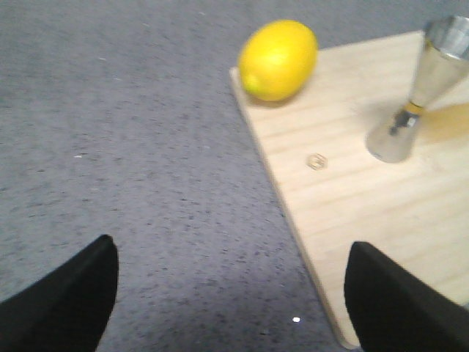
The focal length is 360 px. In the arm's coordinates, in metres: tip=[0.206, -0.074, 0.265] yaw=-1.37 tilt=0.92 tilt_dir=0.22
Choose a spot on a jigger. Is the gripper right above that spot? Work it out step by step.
Jigger: at (443, 62)
Where the gripper would land: (228, 332)
Error right in the picture ≈ 0.131 m
Error up in the picture ≈ 0.144 m
Picture right, in the arm's axes = (cos(yaw), sin(yaw)) = (cos(-1.37), sin(-1.37)) = (0.199, -0.980)
Picture up, in the arm's axes = (-sin(yaw), cos(yaw)) = (0.980, 0.199)
Move = error right × picture right + error up × picture up = 0.131 × (0.199, -0.980) + 0.144 × (0.980, 0.199) = (0.167, -0.100) m
New position = tip + move = (0.206, -0.074) + (0.167, -0.100) = (0.373, -0.174) m
Length of the move = √(0.167² + (-0.100)²) = 0.195 m
Lined up (within 0.02 m)? 0.195 ≥ 0.02, so no
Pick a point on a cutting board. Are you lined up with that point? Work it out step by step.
Cutting board: at (342, 197)
Where the gripper would land: (228, 332)
Error right in the picture ≈ 0.089 m
Error up in the picture ≈ 0.098 m
Picture right, in the arm's axes = (cos(yaw), sin(yaw)) = (cos(-1.37), sin(-1.37)) = (0.199, -0.980)
Picture up, in the arm's axes = (-sin(yaw), cos(yaw)) = (0.980, 0.199)
Move = error right × picture right + error up × picture up = 0.089 × (0.199, -0.980) + 0.098 × (0.980, 0.199) = (0.114, -0.068) m
New position = tip + move = (0.206, -0.074) + (0.114, -0.068) = (0.320, -0.142) m
Length of the move = √(0.114² + (-0.068)²) = 0.133 m
Lined up (within 0.02 m)? 0.133 ≥ 0.02, so no
